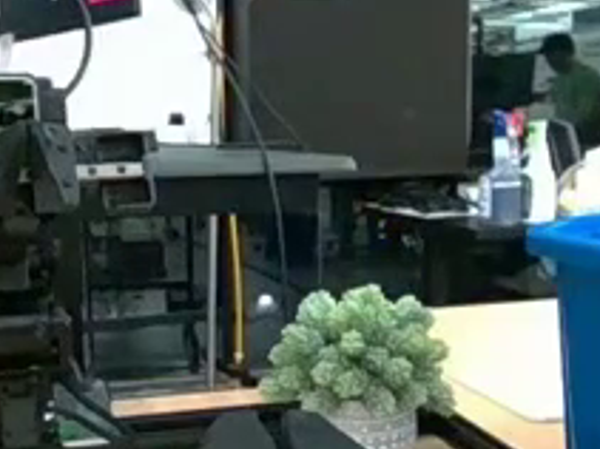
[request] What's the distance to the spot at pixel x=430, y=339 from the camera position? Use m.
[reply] 0.738 meters
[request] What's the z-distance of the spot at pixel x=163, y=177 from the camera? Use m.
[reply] 1.120 meters
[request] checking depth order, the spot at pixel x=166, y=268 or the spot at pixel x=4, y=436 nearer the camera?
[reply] the spot at pixel x=4, y=436
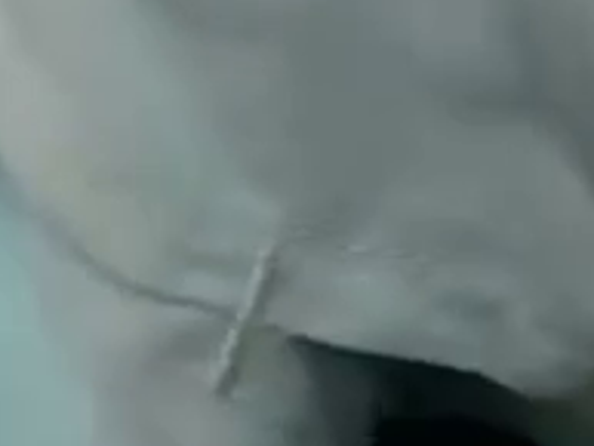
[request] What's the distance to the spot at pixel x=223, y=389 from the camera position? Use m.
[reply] 0.103 meters
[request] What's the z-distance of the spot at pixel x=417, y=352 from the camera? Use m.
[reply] 0.095 meters
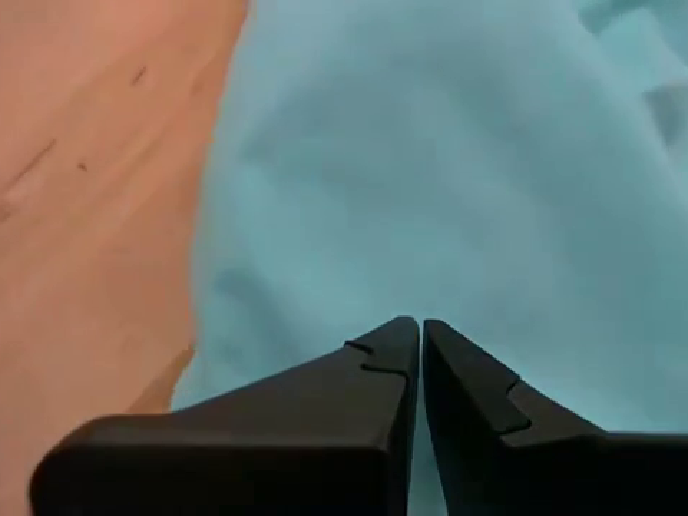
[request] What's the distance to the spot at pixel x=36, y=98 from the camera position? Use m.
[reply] 0.153 meters
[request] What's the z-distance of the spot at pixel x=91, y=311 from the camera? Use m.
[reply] 0.157 meters
